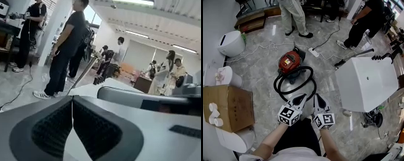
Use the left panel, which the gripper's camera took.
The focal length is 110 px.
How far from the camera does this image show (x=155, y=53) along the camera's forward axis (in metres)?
5.146

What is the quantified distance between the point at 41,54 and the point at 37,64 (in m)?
0.309

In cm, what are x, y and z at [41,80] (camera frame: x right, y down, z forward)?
(-116.3, 4.7, 203.0)

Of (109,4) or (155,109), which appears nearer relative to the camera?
(155,109)

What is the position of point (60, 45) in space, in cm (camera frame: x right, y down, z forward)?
(-51.2, -44.3, 131.4)

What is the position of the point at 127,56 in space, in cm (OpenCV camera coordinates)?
(136.7, -112.4, 557.2)

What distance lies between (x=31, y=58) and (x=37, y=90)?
47.87 inches

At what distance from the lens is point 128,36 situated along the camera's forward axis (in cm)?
503.1

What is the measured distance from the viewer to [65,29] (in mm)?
1246

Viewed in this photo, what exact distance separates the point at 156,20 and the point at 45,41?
3965 mm

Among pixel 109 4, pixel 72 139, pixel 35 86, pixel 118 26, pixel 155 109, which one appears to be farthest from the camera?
pixel 118 26

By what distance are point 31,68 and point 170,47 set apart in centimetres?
576.3

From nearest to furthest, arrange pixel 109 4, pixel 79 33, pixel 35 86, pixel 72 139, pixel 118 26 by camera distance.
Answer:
pixel 72 139, pixel 79 33, pixel 35 86, pixel 109 4, pixel 118 26

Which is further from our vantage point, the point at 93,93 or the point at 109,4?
the point at 109,4

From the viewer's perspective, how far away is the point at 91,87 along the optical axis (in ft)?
4.110

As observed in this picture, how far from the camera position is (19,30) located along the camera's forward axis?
1.331m

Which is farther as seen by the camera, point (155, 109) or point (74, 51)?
point (74, 51)

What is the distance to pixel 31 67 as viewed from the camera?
2.319 metres

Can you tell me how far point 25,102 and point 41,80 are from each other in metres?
0.886

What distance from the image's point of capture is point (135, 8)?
10.199ft

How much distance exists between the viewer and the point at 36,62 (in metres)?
2.586

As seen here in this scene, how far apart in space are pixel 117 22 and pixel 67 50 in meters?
3.961

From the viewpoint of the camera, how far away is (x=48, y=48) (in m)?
2.673
